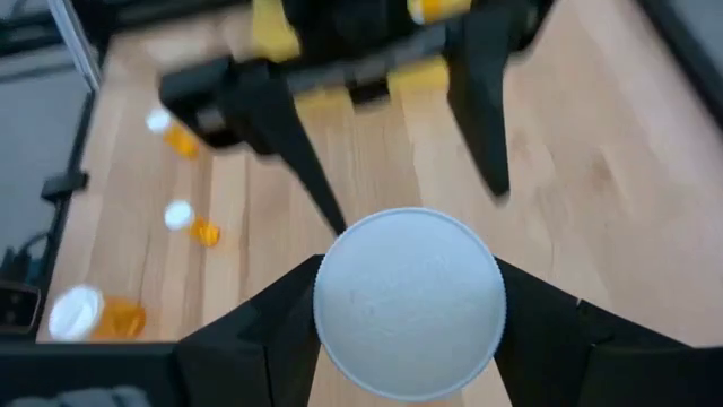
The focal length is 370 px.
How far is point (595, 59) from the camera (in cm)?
41.7
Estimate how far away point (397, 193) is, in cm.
38.4
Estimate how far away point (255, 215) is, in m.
0.398
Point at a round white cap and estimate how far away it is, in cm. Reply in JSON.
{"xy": [179, 210], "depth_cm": 34.2}
